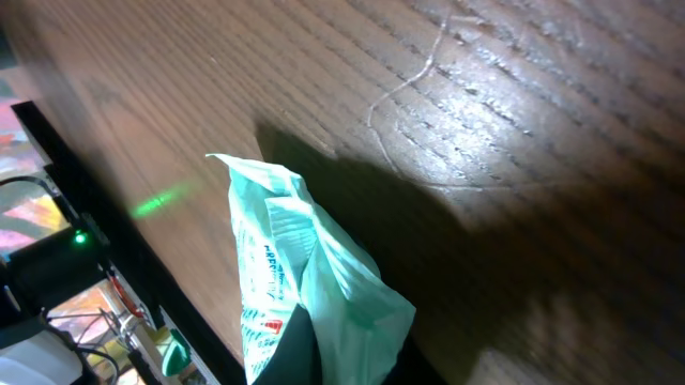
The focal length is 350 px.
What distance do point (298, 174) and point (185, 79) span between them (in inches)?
2.26

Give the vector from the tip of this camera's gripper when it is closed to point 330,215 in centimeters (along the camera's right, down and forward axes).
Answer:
(-0.2, -2.8, 0.1)

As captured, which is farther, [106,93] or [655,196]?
[106,93]

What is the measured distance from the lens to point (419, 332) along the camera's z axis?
9.3 centimetres

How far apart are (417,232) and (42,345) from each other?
1.331ft

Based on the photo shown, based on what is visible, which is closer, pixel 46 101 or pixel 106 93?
pixel 106 93

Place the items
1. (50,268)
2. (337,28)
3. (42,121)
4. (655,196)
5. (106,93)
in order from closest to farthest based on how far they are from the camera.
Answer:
(655,196) < (337,28) < (106,93) < (50,268) < (42,121)

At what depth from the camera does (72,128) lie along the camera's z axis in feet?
1.00

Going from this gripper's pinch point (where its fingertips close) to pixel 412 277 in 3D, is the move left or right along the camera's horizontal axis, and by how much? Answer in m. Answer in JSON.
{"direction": "right", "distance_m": 0.018}

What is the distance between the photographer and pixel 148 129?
16.6 cm

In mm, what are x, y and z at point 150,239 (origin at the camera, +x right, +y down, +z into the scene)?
(-156, 40, 284)

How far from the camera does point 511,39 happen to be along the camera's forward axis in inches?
1.85

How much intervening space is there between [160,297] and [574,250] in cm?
33.9

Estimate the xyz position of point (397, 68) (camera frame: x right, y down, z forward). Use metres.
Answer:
(0.010, -0.021, 0.061)

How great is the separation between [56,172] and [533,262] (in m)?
0.44

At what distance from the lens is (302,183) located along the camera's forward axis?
93mm

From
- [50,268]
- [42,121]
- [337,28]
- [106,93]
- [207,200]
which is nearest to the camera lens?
[337,28]

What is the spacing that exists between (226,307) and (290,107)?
176 mm

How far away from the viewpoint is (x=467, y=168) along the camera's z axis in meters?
0.06

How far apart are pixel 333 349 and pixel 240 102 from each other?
0.07m

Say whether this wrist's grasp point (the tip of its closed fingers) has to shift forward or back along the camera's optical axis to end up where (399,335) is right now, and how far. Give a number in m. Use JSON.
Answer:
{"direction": "back", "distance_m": 0.024}

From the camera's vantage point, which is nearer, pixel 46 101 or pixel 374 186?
pixel 374 186

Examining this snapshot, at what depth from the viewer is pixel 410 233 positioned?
0.256ft

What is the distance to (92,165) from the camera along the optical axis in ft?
1.04

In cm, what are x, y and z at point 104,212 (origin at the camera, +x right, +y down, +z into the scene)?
(-23.9, 2.2, 35.1)

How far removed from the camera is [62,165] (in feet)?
1.19

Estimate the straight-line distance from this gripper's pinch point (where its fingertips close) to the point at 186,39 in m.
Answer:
0.09
